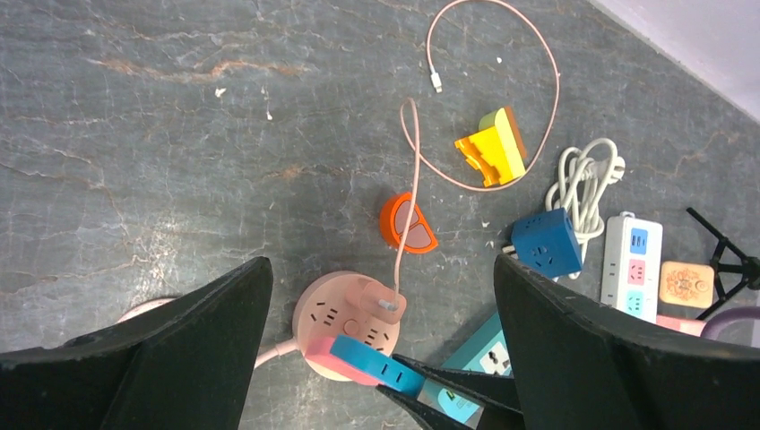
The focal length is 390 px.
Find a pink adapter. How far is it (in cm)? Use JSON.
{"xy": [339, 308], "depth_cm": 35.8}
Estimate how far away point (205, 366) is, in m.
0.094
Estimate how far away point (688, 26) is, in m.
0.560
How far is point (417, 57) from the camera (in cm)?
43.0
